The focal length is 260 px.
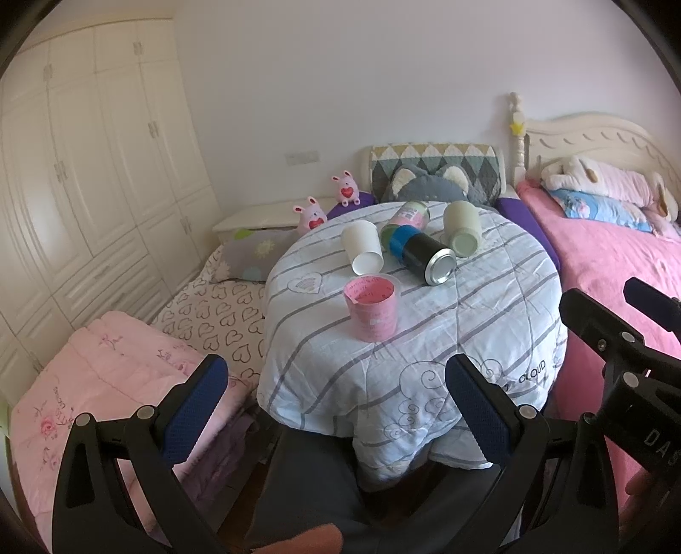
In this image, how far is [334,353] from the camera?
33.1 cm

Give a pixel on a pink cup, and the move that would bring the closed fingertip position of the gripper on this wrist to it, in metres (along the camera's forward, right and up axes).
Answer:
[373, 308], offset (0.161, 0.045, 0.004)

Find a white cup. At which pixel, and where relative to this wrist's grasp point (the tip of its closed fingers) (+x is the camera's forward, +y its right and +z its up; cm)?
[362, 252], offset (29.0, 4.5, 8.0)

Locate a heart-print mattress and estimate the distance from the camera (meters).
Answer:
[213, 315], 1.173 meters

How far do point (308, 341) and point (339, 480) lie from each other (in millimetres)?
266

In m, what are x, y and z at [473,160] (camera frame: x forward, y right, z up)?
(1.055, 0.678, 0.582)

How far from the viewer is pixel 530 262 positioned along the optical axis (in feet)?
1.250

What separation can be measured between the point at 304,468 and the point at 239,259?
1.198 metres

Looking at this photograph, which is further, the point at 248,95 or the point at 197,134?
the point at 197,134

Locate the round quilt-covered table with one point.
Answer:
(490, 315)

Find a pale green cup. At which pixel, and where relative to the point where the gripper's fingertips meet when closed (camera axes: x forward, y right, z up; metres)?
(462, 228), offset (0.283, 0.223, 0.125)

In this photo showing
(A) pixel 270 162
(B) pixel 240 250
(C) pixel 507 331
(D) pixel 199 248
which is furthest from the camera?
(D) pixel 199 248

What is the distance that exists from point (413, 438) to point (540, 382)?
0.196 m

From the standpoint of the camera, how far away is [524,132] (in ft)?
2.994

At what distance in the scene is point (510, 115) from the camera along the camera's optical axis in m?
0.942

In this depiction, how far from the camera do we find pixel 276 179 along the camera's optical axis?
1776mm

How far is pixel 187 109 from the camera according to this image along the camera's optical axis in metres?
1.601

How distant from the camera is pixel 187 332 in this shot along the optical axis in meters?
1.102

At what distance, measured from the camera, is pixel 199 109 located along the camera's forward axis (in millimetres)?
1590

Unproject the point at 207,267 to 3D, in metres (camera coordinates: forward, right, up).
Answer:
(1.607, -0.842, 0.084)

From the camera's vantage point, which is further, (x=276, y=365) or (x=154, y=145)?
(x=154, y=145)

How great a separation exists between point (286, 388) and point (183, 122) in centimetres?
223.2
